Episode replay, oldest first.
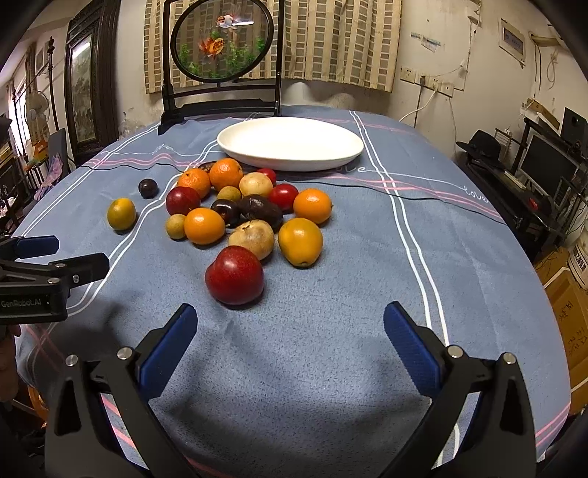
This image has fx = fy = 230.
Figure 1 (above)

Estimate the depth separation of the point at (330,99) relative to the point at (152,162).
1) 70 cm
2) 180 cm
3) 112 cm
1)
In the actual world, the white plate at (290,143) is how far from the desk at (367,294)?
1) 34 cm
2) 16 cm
1)
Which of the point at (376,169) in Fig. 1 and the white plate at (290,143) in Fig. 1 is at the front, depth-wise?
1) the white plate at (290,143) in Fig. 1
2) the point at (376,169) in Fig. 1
2)
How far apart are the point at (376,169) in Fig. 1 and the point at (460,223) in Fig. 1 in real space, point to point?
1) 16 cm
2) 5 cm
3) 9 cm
1)
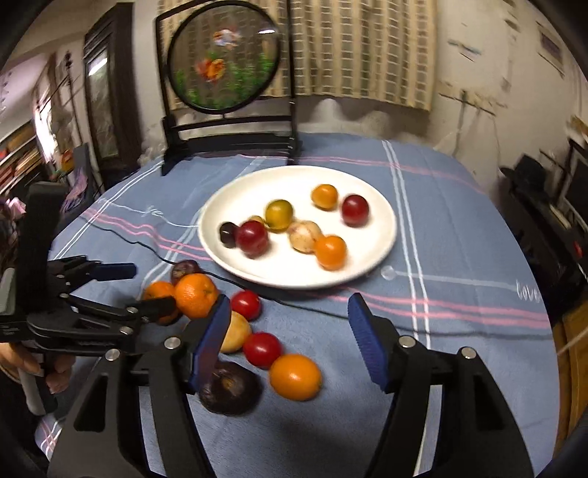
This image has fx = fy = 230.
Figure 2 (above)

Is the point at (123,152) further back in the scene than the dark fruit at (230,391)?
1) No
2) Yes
2)
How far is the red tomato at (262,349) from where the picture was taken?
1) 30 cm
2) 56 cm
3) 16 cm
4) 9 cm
3)
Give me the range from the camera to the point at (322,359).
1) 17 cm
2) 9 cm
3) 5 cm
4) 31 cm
1)
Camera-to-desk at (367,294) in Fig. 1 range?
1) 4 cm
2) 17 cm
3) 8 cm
2)
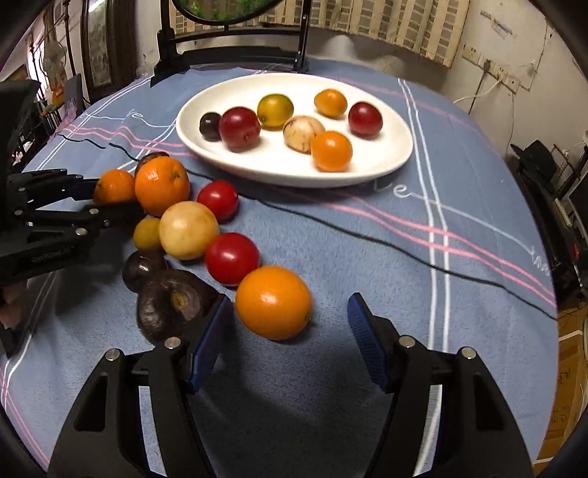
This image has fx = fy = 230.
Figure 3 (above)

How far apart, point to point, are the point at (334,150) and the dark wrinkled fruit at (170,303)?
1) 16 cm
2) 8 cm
1)
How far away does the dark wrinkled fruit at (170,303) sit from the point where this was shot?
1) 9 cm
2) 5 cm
1)
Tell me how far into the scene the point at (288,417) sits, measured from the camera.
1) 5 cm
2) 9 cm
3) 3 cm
2)
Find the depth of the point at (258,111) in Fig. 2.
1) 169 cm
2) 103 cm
2)
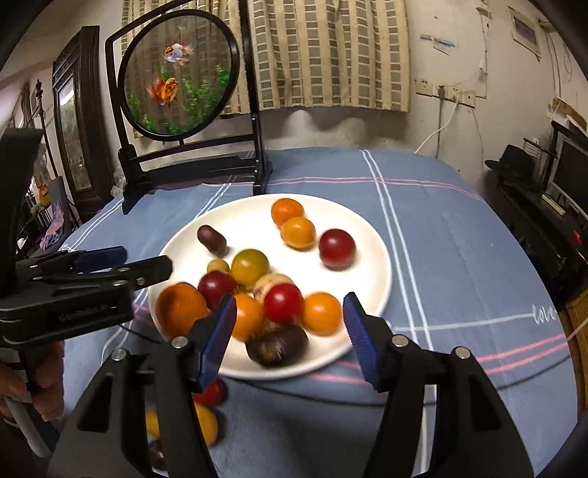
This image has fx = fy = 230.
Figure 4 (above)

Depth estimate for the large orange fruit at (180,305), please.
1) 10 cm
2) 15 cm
2)
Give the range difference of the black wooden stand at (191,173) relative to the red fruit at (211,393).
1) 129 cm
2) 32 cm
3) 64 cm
2)
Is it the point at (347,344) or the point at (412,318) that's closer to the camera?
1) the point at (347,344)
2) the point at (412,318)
1)
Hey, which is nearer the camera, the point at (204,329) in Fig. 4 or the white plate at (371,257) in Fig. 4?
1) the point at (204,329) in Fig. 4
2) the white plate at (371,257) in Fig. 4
1)
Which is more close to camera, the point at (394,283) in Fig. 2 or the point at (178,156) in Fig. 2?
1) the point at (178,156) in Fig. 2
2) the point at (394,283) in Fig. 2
2)
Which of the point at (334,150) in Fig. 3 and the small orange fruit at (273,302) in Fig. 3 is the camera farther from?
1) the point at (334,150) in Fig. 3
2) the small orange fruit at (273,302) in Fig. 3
1)
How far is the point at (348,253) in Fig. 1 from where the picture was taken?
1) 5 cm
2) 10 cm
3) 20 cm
3)
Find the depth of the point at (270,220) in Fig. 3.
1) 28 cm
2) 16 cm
2)
